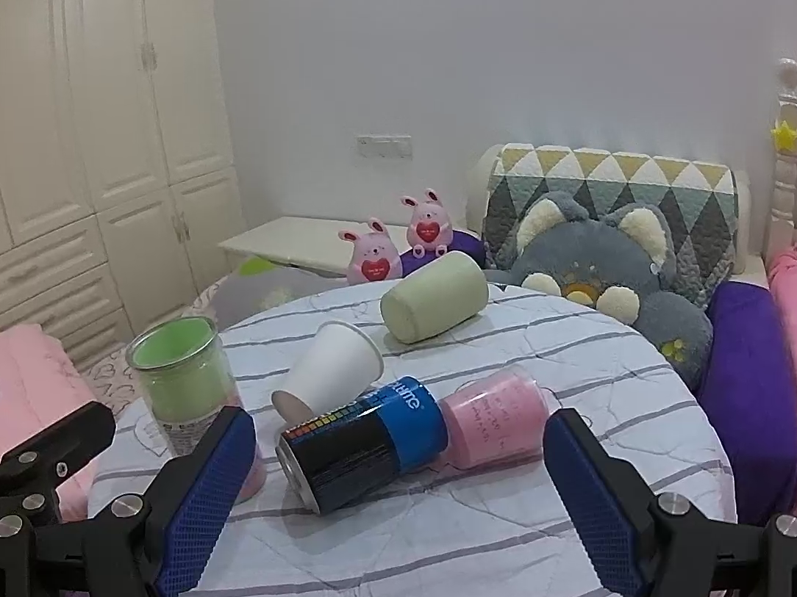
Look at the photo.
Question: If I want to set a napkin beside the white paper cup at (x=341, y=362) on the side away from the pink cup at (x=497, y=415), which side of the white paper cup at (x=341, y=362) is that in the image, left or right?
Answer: Left

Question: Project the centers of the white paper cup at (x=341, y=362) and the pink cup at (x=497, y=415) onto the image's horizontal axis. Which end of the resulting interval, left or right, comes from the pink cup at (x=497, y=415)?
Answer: Right

